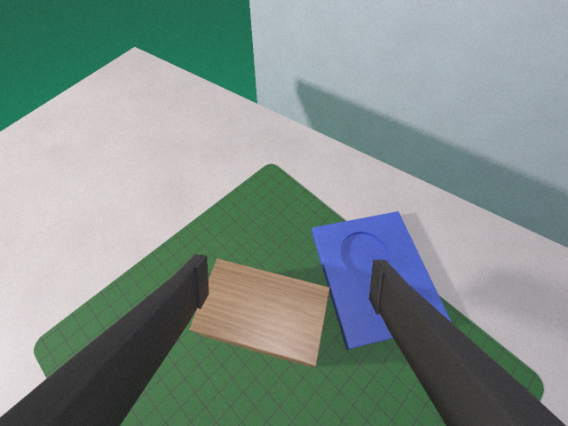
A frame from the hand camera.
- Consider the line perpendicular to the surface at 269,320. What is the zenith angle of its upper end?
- 0°.
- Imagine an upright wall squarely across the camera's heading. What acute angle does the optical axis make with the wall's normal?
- 61°.
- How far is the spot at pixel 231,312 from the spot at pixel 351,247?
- 5 inches.
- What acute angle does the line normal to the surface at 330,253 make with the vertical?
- 0°.
